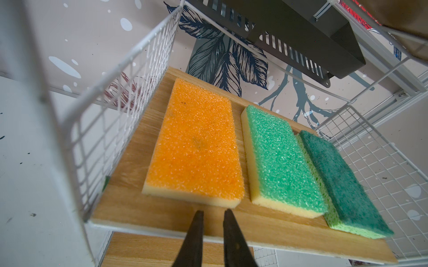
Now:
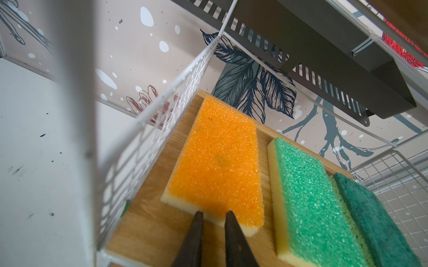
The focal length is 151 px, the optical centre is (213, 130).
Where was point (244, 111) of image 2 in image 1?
[220, 87]
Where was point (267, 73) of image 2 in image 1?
[238, 45]
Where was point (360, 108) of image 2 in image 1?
[322, 71]
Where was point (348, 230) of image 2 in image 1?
[308, 172]
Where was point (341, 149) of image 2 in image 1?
[311, 113]
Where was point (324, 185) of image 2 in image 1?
[290, 141]
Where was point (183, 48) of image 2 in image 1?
[149, 25]
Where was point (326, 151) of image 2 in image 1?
[298, 117]
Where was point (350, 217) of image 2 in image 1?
[312, 164]
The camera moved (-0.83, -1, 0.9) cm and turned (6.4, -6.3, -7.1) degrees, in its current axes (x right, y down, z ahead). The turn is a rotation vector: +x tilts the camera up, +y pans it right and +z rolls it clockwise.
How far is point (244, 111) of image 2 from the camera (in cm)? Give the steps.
Same point in image 1: (220, 87)
Lens distortion: small
Corrected for the turn = (220, 87) rotated by (-6.4, 6.3, 7.1) degrees = (241, 106)
Disparity in y = 106 - 111 = -5 px, too small to triangulate
Estimated depth ≈ 45.5 cm
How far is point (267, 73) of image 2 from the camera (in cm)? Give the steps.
Same point in image 1: (238, 45)
Lens distortion: small, but non-square pixels can throw off triangulation
Estimated depth ≈ 38.3 cm
